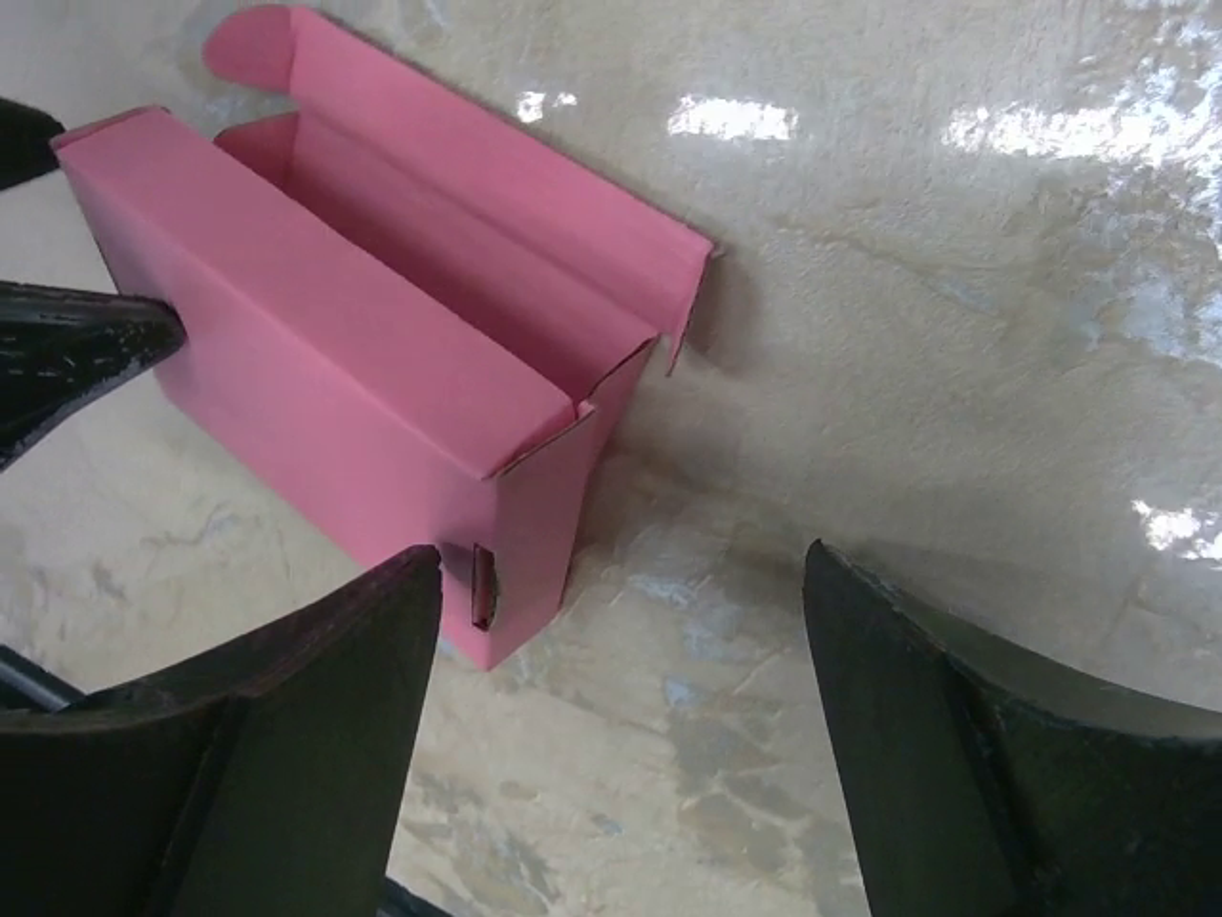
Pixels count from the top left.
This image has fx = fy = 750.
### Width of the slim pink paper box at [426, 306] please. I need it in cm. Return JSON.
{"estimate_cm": 13.3}

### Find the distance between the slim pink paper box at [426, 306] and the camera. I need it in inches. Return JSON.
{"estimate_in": 5.7}

